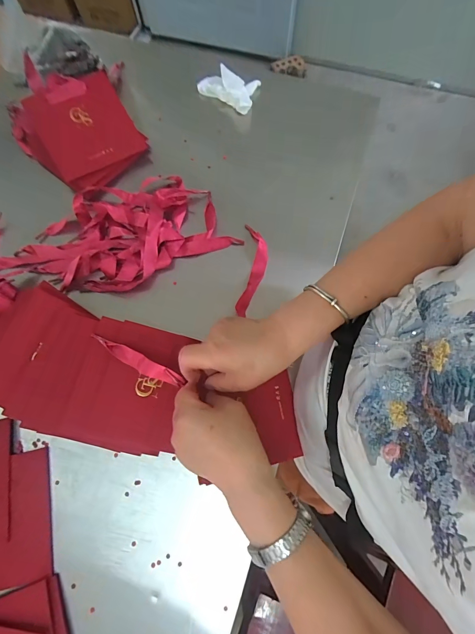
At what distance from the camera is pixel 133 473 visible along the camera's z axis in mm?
388

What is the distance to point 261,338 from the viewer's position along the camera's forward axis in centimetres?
30.4

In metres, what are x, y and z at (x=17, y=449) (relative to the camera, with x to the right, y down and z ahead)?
(-0.280, 0.168, 0.394)

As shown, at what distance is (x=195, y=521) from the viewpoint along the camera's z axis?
0.374m

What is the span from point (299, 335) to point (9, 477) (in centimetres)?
39.3

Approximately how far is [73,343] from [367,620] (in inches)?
15.19

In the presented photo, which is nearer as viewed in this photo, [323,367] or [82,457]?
[323,367]

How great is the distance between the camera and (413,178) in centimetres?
149.0

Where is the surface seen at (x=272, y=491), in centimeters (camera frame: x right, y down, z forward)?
(2.9, 14.3, 25.4)

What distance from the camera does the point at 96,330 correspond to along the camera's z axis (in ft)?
1.278

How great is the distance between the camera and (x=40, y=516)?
37.3 cm

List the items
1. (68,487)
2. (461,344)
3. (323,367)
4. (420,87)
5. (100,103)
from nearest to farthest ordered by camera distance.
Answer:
(461,344) → (323,367) → (68,487) → (100,103) → (420,87)

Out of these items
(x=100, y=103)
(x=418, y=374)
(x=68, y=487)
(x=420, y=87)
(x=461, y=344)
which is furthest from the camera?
(x=420, y=87)

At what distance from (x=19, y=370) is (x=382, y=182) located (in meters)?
1.646

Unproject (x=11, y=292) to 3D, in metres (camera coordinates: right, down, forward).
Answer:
(-0.325, -0.036, 0.446)

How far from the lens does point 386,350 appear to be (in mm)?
264

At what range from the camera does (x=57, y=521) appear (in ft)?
1.218

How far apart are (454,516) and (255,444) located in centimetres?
15.0

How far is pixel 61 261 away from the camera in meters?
0.470

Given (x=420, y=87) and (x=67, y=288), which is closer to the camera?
(x=67, y=288)

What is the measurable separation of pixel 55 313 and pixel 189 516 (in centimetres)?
29.8

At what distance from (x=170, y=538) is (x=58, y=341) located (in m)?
0.273
